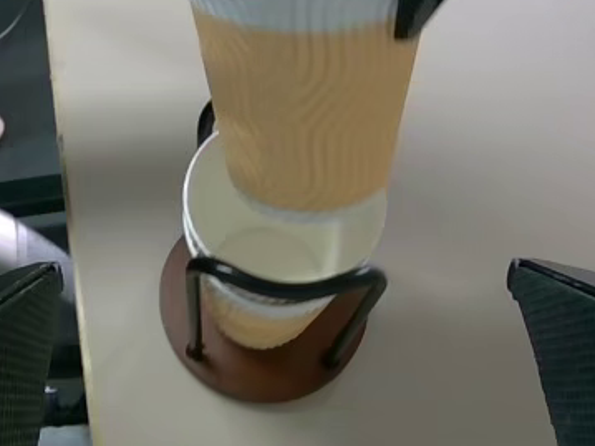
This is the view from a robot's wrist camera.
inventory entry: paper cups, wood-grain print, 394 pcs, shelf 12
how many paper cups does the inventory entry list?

394 pcs

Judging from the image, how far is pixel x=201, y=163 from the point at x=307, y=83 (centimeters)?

Approximately 8.5 cm.

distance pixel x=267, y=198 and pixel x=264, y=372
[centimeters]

~13.1 cm

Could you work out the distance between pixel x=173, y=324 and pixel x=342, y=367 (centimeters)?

Estimated: 8.6 cm.

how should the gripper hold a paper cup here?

grip it gently so the thin sides don't get crushed.

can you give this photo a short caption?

one cup above another in a wire holder

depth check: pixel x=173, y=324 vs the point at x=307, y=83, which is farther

Pixel x=173, y=324 is the more distant one.

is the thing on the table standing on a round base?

yes, it is

